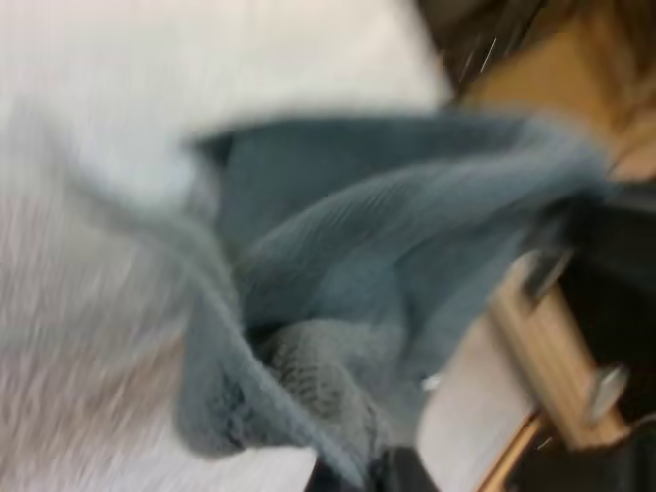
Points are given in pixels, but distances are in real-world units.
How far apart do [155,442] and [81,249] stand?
0.11 metres

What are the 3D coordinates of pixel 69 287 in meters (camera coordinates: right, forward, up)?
(-0.141, 0.326, -0.016)

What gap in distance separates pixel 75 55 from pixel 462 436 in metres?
0.36

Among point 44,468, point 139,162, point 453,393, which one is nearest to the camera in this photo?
point 44,468

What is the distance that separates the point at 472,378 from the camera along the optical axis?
48.8 cm

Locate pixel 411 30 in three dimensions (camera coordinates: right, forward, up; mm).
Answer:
(61, 544, 197)

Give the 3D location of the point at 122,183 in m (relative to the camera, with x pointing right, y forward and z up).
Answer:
(-0.123, 0.353, 0.041)

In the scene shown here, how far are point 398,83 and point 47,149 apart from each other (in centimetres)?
29.1

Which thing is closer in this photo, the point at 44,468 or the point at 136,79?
the point at 44,468

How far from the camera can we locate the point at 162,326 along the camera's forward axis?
1.153 ft

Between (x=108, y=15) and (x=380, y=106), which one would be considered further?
(x=380, y=106)

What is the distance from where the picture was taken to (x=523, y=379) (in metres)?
0.53

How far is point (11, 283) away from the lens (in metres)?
0.31

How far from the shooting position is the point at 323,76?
18.42 inches

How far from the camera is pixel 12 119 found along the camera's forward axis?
323 millimetres

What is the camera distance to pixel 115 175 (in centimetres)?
35.1

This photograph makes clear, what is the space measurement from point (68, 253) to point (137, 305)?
0.04 metres

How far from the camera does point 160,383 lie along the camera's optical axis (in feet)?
1.13

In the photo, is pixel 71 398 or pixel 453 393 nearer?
pixel 71 398

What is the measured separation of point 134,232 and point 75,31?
0.384ft

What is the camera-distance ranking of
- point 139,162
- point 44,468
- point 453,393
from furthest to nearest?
1. point 453,393
2. point 139,162
3. point 44,468

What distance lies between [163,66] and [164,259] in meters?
0.12

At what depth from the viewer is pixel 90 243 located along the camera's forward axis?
336 millimetres
